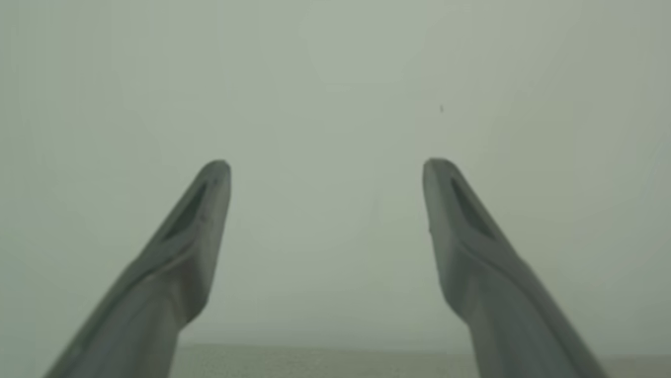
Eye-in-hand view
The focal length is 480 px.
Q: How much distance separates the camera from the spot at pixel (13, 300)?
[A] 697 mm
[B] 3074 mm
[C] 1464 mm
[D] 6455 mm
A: A
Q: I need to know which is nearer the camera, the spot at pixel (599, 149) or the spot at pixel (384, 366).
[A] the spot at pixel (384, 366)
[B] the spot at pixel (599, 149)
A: A
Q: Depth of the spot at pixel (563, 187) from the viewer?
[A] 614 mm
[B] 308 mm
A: A
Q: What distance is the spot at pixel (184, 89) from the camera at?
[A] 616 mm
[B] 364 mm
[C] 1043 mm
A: A
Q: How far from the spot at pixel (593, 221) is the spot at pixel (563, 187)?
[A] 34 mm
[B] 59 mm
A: B
